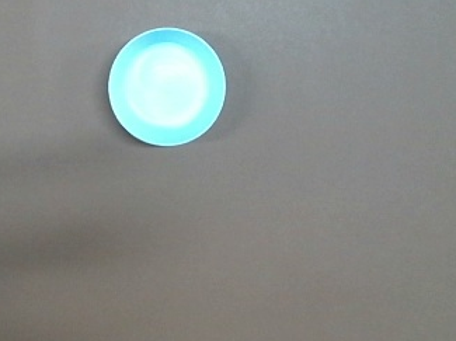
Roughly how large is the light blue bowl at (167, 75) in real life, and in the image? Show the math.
Real span ≈ 12.2 cm
Edge pixels: (166, 28), (166, 145)
Span in the image = 145 - 28 = 117 px
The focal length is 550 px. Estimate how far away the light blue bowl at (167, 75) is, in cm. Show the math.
Distance = focal length * real span / span in the image = 550 * 12.2 / 117 = 57.4 cm
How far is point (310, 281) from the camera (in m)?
0.636
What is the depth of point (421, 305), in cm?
64.0
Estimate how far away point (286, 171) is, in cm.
61.5
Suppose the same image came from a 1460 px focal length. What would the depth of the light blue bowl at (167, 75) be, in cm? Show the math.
Distance = focal length * real span / span in the image = 1460 * 12.2 / 117 = 152.2 cm
